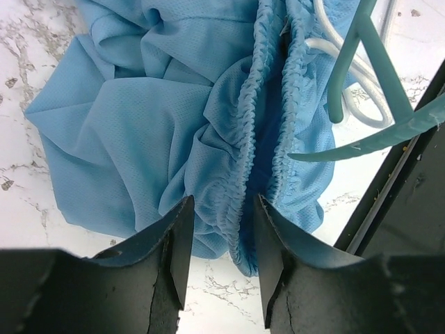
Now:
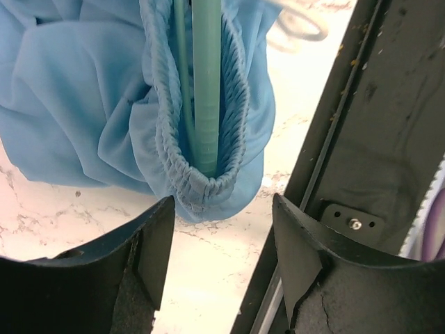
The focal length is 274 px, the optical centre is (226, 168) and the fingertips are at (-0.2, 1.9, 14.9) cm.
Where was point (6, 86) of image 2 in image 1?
[71, 130]
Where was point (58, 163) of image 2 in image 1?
[109, 215]
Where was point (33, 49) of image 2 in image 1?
[110, 100]
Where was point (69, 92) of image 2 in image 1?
[138, 147]
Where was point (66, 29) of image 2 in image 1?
[148, 84]
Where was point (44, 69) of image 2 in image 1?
[117, 120]
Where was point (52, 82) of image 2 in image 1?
[123, 134]
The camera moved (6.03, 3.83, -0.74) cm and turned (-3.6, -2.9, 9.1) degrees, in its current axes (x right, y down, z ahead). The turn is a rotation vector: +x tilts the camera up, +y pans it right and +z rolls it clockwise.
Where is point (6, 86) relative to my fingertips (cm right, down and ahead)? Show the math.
Same point in image 1: (71, 130)
Lens distortion: small
Corrected for the turn = (71, 130) rotated by (3.6, 2.9, -9.1) degrees = (82, 137)
Disparity in x = 82 - 6 = 76 px
Pixels from centre = 82 - 226 = -144 px
Depth = (focal length · move right - pixels from centre · move ahead) / disparity = (274 · 6.03 - (-144) · (-0.74)) / 76 = (1652.22 - 106.56) / 76 = 1545.66 / 76 = 20.3 cm
Right of the camera ≈ -16.6 cm
Down from the camera ≈ -6.1 cm
From the fingertips = (right, down, depth) - fingertips = (-16.6, -6.1, 20.3) - (-0.2, 1.9, 14.9) = (-16.4, -8.0, 5.4) cm
Would the fingertips close on that exact spot? no
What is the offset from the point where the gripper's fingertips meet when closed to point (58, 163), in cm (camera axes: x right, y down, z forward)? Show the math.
Same point in image 1: (109, 215)
Lens distortion: small
Corrected for the turn = (109, 215) rotated by (3.6, 2.9, -9.1) degrees = (133, 213)
Disparity in x = 133 - 58 = 75 px
Pixels from centre = 133 - 226 = -93 px
Depth = (focal length · move right - pixels from centre · move ahead) / disparity = (274 · 6.03 - (-93) · (-0.74)) / 75 = (1652.22 - 68.82) / 75 = 1583.4 / 75 = 21.1 cm
Right of the camera ≈ -13.2 cm
Down from the camera ≈ -0.3 cm
From the fingertips = (right, down, depth) - fingertips = (-13.2, -0.3, 21.1) - (-0.2, 1.9, 14.9) = (-13.0, -2.2, 6.2) cm
Would the fingertips close on that exact spot? no
